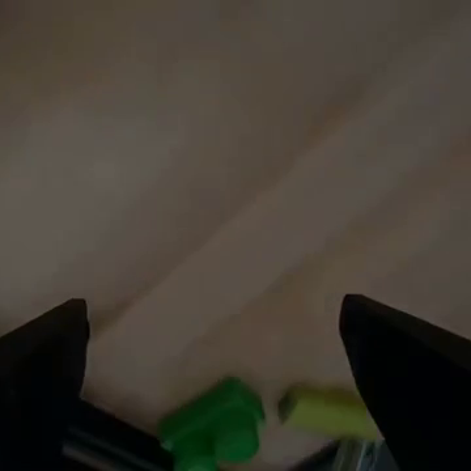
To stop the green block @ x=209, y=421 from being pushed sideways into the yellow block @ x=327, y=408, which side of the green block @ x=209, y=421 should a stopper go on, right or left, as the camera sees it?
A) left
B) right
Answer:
B) right
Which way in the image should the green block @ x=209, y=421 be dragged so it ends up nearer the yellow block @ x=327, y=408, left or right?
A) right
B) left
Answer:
A) right
